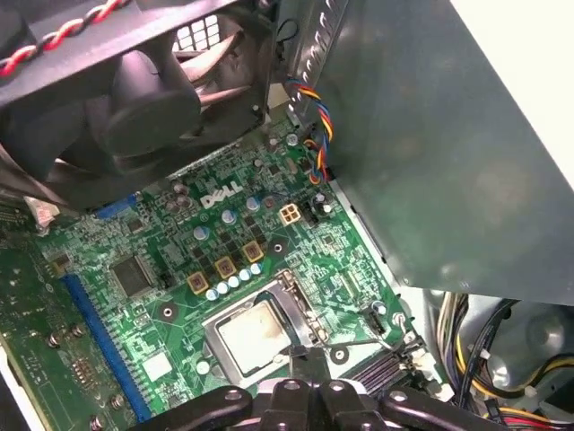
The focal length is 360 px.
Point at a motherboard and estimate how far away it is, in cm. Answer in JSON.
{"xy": [180, 292], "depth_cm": 21.0}
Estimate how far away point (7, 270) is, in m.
0.154
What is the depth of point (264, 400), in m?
0.101
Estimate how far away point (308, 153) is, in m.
0.231
